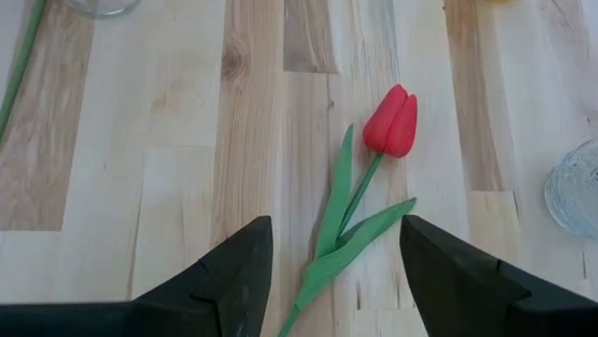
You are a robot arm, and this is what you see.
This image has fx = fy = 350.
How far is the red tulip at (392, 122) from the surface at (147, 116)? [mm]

I'd say 161 mm.

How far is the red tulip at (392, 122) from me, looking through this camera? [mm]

That's 215 mm.

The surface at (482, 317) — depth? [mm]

Approximately 63 mm.

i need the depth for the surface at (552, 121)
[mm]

Roughly 267 mm.

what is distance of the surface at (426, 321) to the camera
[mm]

The camera is 86 mm from the surface at (426, 321).

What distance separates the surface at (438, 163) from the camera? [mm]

About 247 mm.

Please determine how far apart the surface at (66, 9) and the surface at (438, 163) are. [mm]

Around 287 mm, point to point.

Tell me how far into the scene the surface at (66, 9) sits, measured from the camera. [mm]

The depth is 245 mm.

